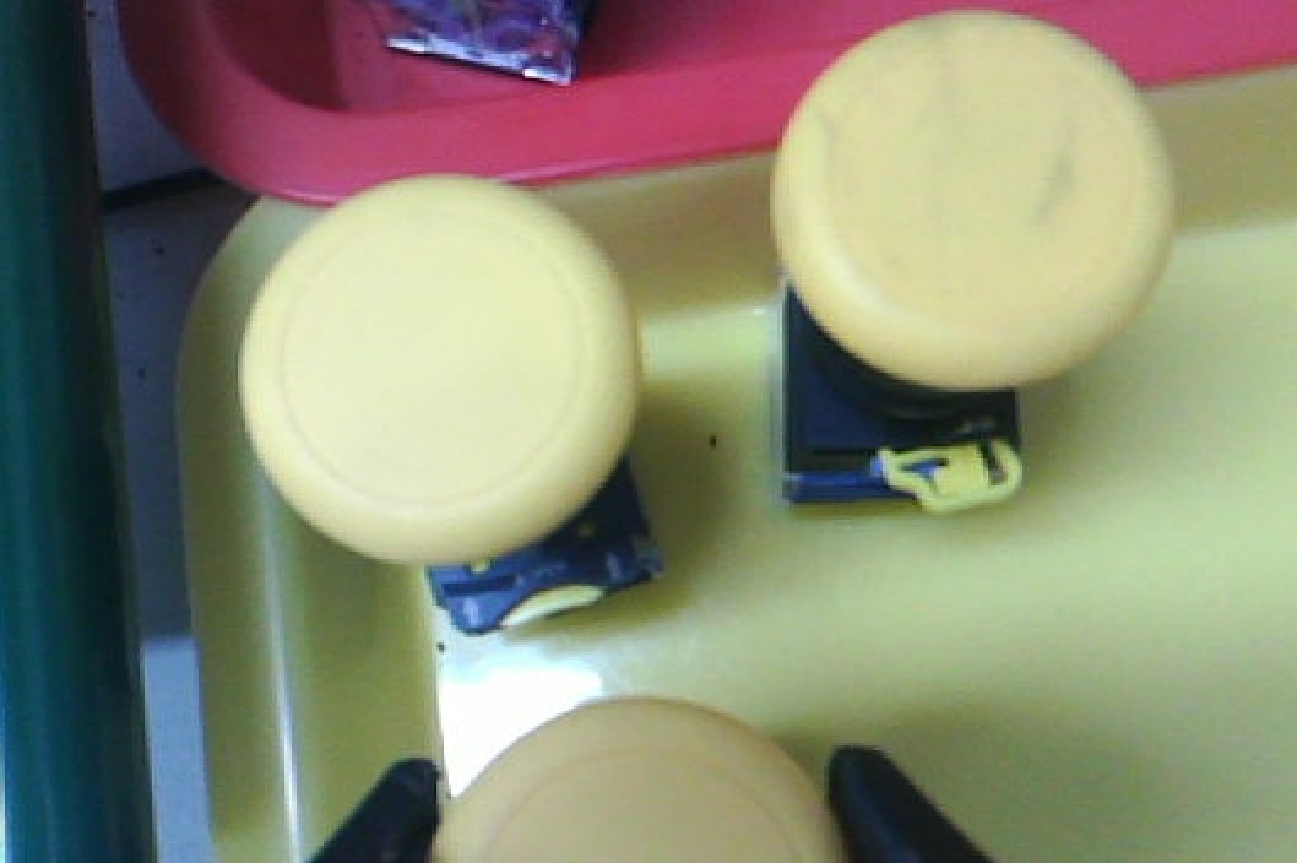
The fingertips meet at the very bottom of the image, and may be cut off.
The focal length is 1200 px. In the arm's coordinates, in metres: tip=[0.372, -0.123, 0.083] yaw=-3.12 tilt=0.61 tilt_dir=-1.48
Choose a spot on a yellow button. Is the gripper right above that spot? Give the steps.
Yellow button: pixel (437, 364)
Going straight down, the gripper lands at: (660, 852)
Error right in the picture ≈ -0.018 m
Error up in the picture ≈ 0.044 m
Picture right, in the arm's axes = (cos(yaw), sin(yaw)) = (cos(-3.12), sin(-3.12)) = (-1.000, -0.022)
Picture up, in the arm's axes = (-sin(yaw), cos(yaw)) = (0.022, -1.000)
Move = error right × picture right + error up × picture up = -0.018 × (-1.000, -0.022) + 0.044 × (0.022, -1.000) = (0.019, -0.044) m
Target = tip + move = (0.372, -0.123) + (0.019, -0.044) = (0.391, -0.167) m
Length of the move = √(0.019² + (-0.044)²) = 0.048 m
Lined up (within 0.02 m)? 0.048 ≥ 0.02, so no
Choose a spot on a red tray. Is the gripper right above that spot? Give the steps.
Red tray: pixel (258, 60)
Going straight down, the gripper lands at: (660, 852)
Error right in the picture ≈ -0.057 m
Error up in the picture ≈ 0.113 m
Picture right, in the arm's axes = (cos(yaw), sin(yaw)) = (cos(-3.12), sin(-3.12)) = (-1.000, -0.022)
Picture up, in the arm's axes = (-sin(yaw), cos(yaw)) = (0.022, -1.000)
Move = error right × picture right + error up × picture up = -0.057 × (-1.000, -0.022) + 0.113 × (0.022, -1.000) = (0.059, -0.112) m
Target = tip + move = (0.372, -0.123) + (0.059, -0.112) = (0.431, -0.235) m
Length of the move = √(0.059² + (-0.112)²) = 0.127 m
Lined up (within 0.02 m)? 0.127 ≥ 0.02, so no
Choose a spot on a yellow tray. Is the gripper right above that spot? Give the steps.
Yellow tray: pixel (1141, 670)
Going straight down, the gripper lands at: (660, 852)
Error right in the picture ≈ 0.070 m
Error up in the picture ≈ 0.024 m
Picture right, in the arm's axes = (cos(yaw), sin(yaw)) = (cos(-3.12), sin(-3.12)) = (-1.000, -0.022)
Picture up, in the arm's axes = (-sin(yaw), cos(yaw)) = (0.022, -1.000)
Move = error right × picture right + error up × picture up = 0.070 × (-1.000, -0.022) + 0.024 × (0.022, -1.000) = (-0.069, -0.026) m
Target = tip + move = (0.372, -0.123) + (-0.069, -0.026) = (0.303, -0.149) m
Length of the move = √((-0.069)² + (-0.026)²) = 0.074 m
Lined up (within 0.02 m)? 0.074 ≥ 0.02, so no
